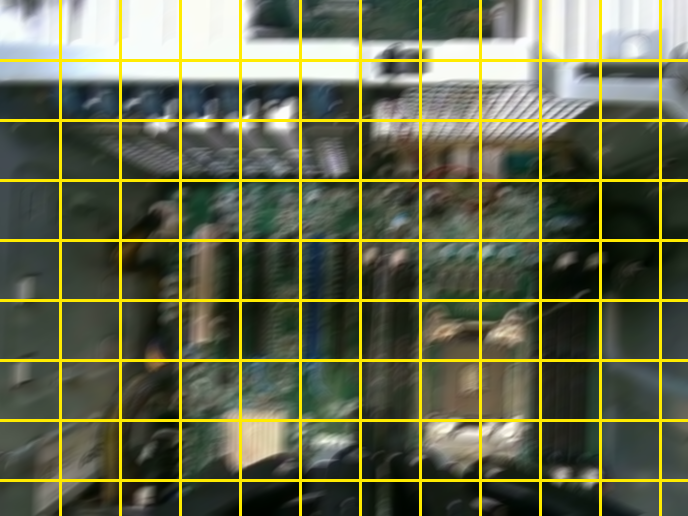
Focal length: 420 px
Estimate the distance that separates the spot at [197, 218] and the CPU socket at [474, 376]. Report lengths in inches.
It comes to 9.4 in.

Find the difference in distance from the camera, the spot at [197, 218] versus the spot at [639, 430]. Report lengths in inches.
Approximately 2.4 in.

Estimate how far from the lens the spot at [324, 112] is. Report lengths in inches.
Approximately 7.8 in.

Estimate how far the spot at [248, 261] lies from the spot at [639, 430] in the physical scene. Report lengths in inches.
Around 11.2 in, point to point.

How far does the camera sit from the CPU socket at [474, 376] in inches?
That's 12.1 in.

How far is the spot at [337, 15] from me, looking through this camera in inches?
That's 11.1 in.

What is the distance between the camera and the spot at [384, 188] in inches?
Looks like 12.5 in.

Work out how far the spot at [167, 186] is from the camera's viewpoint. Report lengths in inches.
12.7 in or so.

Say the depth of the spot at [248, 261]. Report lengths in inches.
The depth is 12.6 in.

